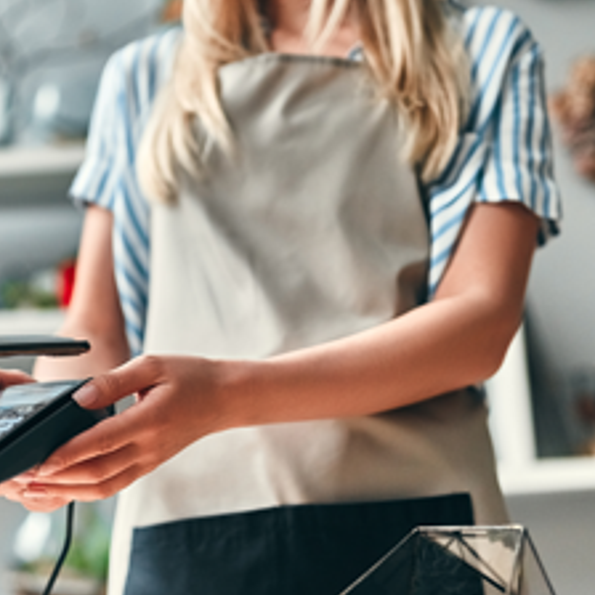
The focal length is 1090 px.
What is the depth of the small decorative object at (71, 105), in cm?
217.4
